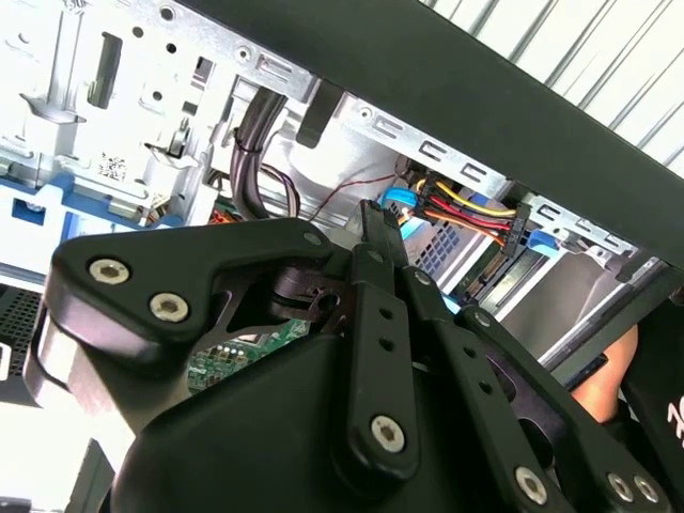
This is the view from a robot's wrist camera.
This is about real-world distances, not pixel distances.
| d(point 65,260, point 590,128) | 19 cm |
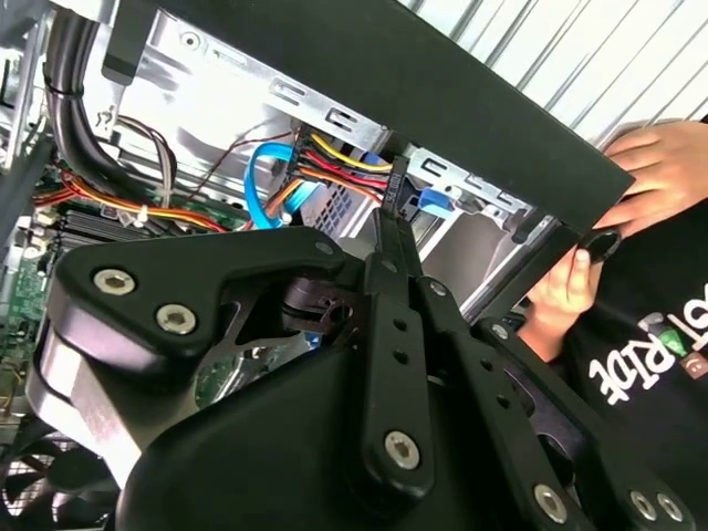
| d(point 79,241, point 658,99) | 51 cm |
